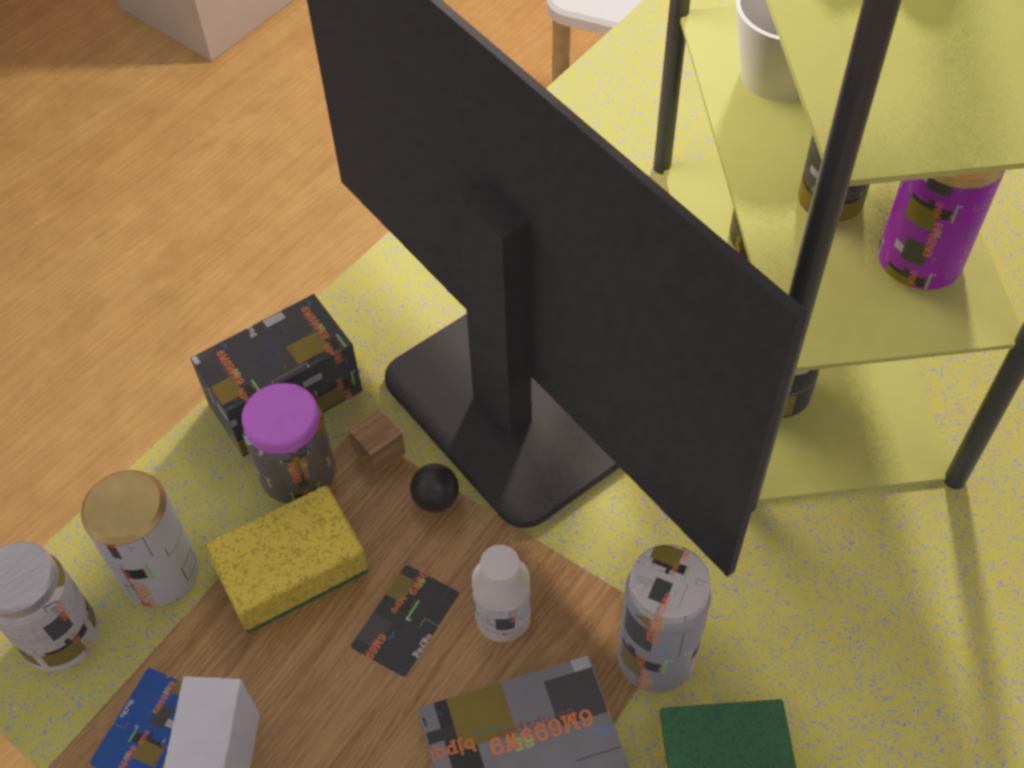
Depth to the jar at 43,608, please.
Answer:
About 95.9 cm
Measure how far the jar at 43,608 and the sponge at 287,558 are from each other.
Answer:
About 19.1 cm
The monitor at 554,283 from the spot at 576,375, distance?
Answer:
About 9.3 cm
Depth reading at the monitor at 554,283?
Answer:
About 95.1 cm
